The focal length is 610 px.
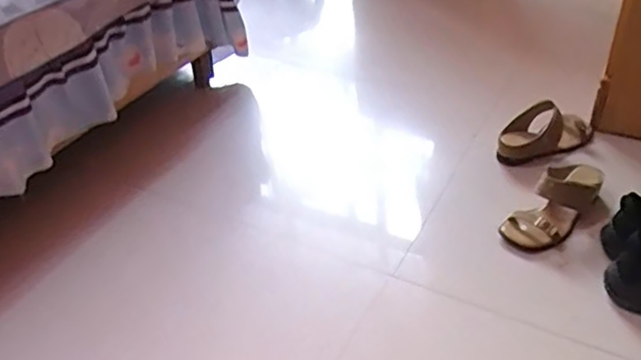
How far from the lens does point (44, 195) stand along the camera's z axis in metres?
1.142

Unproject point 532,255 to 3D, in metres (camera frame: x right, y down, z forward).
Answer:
(0.374, 0.133, 1.072)

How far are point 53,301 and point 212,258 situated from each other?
0.279 metres

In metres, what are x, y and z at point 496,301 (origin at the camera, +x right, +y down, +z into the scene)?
(0.328, 0.225, 1.131)

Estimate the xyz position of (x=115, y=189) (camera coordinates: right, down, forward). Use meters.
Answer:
(-0.415, 0.019, 1.232)

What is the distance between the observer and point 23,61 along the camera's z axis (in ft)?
3.442

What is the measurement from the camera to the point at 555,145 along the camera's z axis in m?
1.258

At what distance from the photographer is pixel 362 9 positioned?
7.740 ft

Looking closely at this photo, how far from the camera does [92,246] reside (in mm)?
1143

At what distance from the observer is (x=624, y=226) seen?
0.995 m

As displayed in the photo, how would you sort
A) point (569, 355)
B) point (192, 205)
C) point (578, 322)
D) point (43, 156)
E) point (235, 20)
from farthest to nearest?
point (235, 20), point (192, 205), point (43, 156), point (578, 322), point (569, 355)

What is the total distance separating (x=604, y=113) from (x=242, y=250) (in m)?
0.807

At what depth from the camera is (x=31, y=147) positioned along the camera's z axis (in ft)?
3.654

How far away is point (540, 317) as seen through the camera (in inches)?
41.68

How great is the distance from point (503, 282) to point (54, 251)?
84.4cm

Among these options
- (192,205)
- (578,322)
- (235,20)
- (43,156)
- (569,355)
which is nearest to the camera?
(569,355)

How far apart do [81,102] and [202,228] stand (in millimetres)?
343

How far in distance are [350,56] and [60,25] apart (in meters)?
1.483

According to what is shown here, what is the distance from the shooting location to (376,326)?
3.179 feet

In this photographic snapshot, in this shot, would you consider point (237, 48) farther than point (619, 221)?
Yes

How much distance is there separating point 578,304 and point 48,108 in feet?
3.297

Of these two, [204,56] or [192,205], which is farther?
[204,56]

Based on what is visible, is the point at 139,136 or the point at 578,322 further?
the point at 139,136
